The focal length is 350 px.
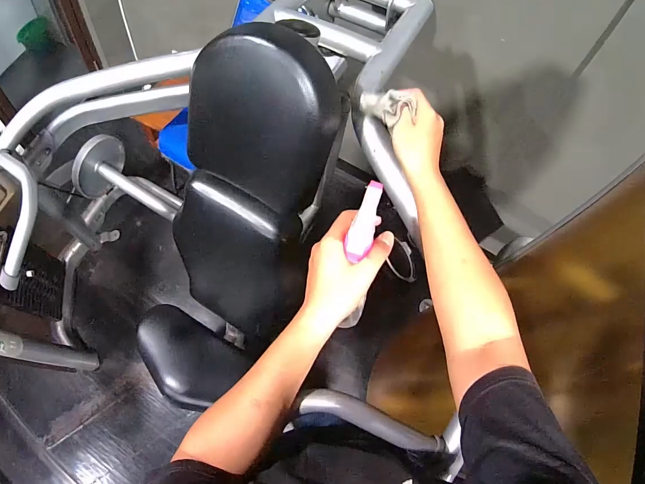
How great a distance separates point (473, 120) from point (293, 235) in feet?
2.633

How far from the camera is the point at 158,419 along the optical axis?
46.82 inches

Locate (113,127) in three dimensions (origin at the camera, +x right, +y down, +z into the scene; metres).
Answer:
(-1.276, -0.680, 1.785)

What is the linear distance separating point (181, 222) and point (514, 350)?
0.674 meters

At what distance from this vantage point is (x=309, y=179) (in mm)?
534

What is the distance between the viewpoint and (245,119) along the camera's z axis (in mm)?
488

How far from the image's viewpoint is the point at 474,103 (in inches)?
39.44

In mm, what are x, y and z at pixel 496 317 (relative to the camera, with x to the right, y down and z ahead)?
(184, 82, 334)

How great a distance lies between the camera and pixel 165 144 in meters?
1.197

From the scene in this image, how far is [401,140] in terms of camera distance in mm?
440

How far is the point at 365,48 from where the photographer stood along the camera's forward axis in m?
0.565

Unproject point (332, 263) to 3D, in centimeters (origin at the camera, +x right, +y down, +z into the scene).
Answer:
(1.1, 2.3, 37.5)

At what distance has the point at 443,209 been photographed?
0.405m

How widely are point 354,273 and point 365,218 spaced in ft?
0.198

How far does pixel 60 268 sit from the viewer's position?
118.7 centimetres

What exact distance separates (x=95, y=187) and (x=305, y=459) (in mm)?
1292

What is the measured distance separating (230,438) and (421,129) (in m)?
0.435
